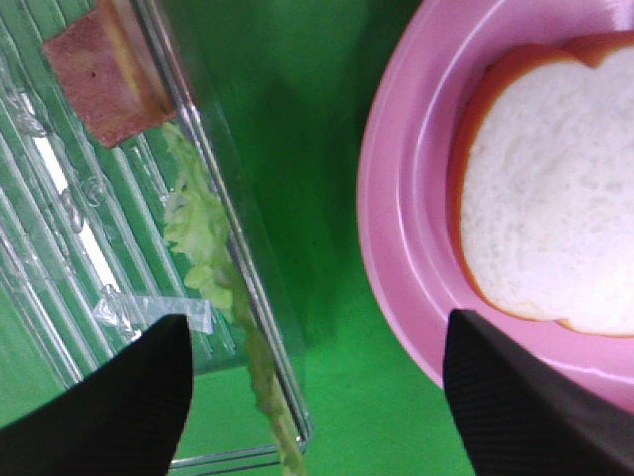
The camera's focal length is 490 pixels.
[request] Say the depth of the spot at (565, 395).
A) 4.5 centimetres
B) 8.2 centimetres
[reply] B)
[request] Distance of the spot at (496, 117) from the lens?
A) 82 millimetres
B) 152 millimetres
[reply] B)
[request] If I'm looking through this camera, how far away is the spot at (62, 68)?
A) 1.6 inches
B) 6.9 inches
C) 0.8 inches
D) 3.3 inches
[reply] B)
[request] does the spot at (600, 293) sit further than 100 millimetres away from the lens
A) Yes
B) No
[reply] A)
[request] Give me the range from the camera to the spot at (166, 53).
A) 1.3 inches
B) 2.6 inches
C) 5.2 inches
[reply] C)
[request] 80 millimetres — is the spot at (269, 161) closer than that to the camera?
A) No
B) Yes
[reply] A)
